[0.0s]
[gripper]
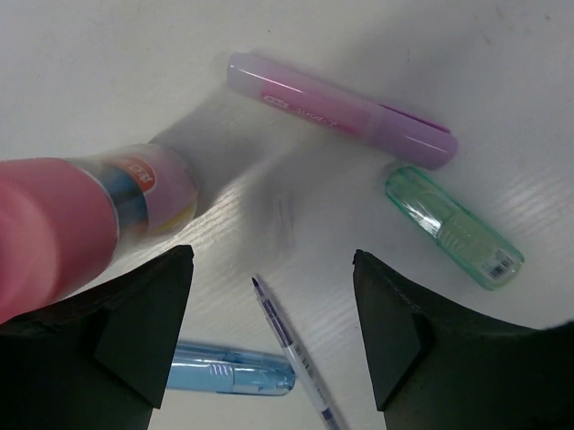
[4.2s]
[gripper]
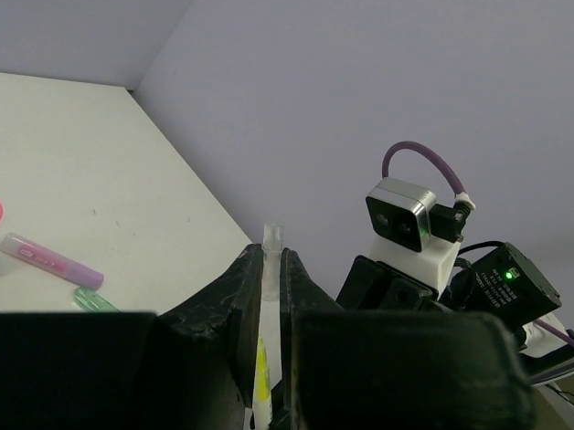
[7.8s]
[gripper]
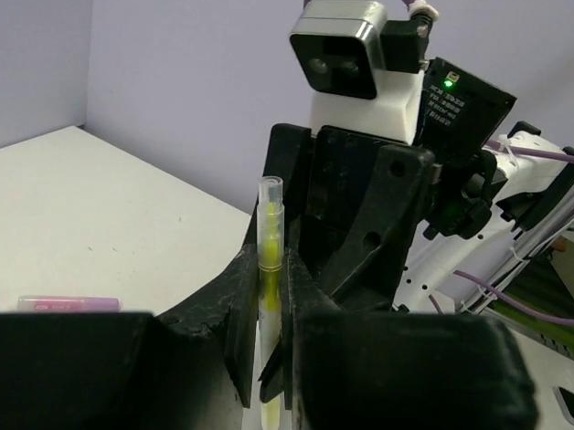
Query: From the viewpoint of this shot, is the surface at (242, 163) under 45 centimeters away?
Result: No.
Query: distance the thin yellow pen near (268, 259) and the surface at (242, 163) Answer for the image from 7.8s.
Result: 68.9 centimeters.
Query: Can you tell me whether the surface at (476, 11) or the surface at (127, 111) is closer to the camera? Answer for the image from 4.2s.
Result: The surface at (476, 11).
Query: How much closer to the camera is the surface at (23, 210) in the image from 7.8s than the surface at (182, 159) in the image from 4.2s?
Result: 21.8 centimeters.
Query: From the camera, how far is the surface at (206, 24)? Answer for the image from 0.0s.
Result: 18.4 centimeters.
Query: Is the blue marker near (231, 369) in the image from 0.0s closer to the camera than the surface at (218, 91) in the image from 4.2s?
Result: Yes.
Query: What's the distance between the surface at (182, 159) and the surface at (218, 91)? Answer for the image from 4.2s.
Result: 16.9 centimeters.
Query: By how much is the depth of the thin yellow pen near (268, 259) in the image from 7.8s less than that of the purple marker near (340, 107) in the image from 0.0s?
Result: 4.2 centimeters.
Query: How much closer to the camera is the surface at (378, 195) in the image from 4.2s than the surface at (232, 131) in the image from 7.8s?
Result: 53.3 centimeters.
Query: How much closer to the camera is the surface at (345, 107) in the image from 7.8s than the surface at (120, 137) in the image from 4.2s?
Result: 50.6 centimeters.
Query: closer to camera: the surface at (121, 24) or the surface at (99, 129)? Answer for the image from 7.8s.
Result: The surface at (121, 24).
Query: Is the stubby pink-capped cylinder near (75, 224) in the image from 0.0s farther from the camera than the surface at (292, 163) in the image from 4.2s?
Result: No.
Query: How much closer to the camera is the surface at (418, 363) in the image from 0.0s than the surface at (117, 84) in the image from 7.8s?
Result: 71.7 centimeters.
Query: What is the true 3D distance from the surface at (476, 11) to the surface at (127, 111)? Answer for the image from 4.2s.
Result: 68.8 centimeters.
